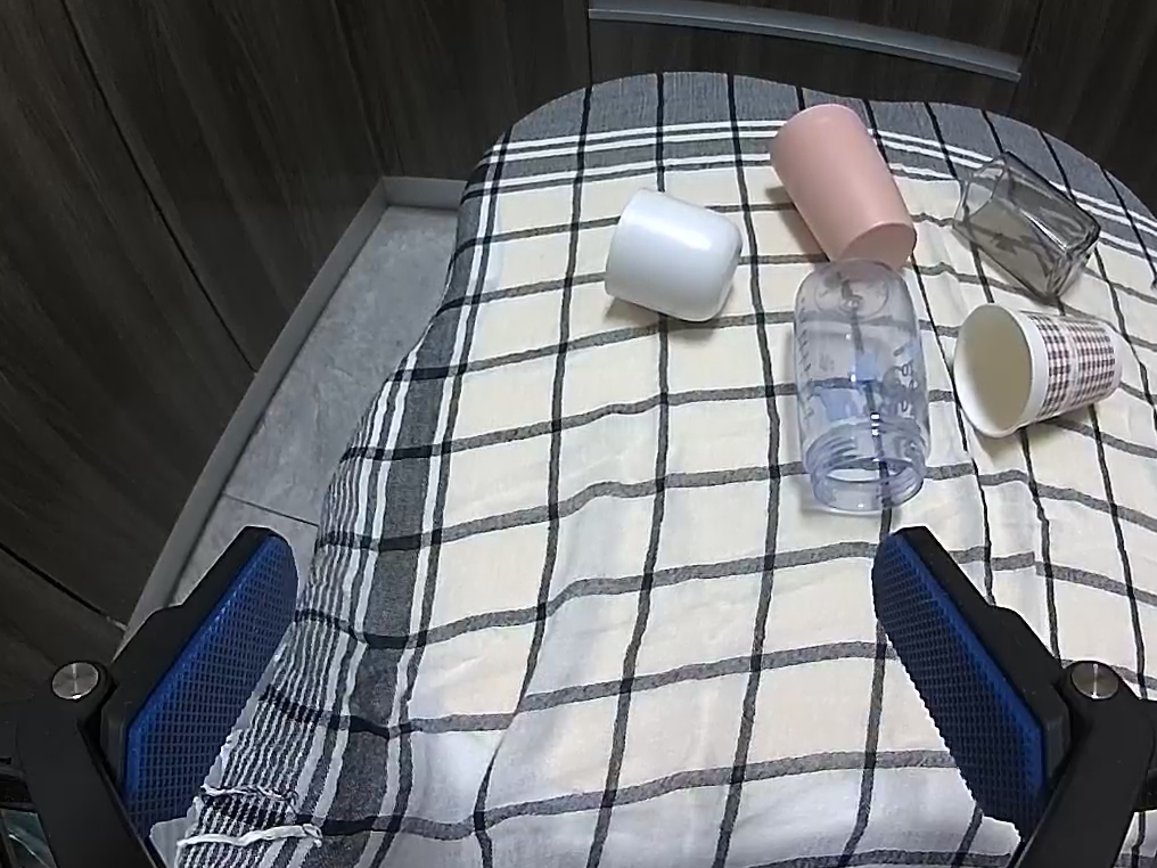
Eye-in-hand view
How wide is the white cup @ [671, 258], so I know how far to open the claw?
Options: 1.8 centimeters | 6.7 centimeters | 3.5 centimeters | 0.9 centimeters
6.7 centimeters
how far away is the checked cloth @ [582, 746] from the pink cup @ [829, 165]
Options: 84.5 centimeters | 35.4 centimeters | 54.7 centimeters
35.4 centimeters
Out of the checked cloth @ [582, 746] and the white cup @ [671, 258], which is closer in?
Options: the checked cloth | the white cup
the checked cloth
